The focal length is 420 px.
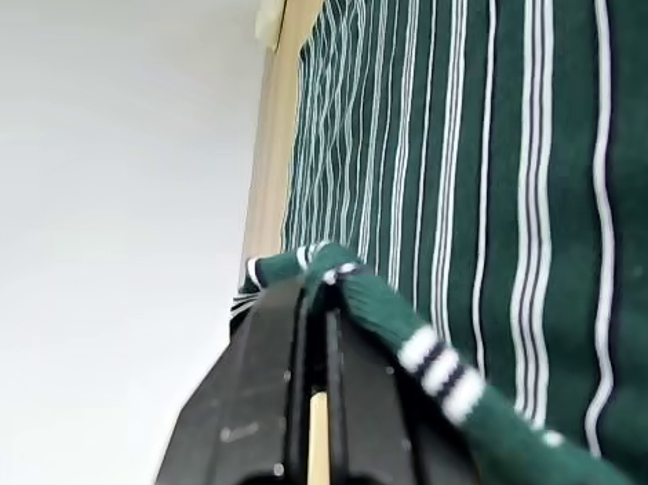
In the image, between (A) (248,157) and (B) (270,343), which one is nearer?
(B) (270,343)

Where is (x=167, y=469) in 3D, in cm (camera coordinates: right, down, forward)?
(-2.0, 2.9, 5.3)

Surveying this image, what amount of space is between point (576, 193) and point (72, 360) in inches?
27.07

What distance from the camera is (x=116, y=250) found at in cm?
65.4

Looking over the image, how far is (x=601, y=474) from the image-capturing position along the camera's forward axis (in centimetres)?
7.1

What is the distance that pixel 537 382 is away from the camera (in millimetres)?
94

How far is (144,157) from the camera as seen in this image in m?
0.70

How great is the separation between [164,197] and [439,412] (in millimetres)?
705

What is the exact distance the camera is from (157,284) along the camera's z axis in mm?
667

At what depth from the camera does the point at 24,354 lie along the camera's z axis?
22.84 inches

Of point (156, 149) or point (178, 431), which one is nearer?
point (178, 431)

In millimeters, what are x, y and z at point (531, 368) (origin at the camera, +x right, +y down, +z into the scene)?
(46, 28, 96)

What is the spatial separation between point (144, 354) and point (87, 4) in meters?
0.60

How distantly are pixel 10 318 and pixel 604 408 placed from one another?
2.338ft

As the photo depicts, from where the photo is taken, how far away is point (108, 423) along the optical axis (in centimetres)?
60.2

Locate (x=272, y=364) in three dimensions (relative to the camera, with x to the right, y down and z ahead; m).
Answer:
(-0.008, 0.018, 0.062)

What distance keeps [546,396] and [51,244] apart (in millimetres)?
702

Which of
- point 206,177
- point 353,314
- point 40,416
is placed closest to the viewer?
point 353,314

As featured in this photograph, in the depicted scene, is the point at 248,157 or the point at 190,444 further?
the point at 248,157

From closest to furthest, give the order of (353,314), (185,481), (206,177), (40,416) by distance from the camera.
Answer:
1. (185,481)
2. (353,314)
3. (40,416)
4. (206,177)

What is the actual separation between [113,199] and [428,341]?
702mm

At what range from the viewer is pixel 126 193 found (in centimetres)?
67.5

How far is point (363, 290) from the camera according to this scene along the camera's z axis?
77mm
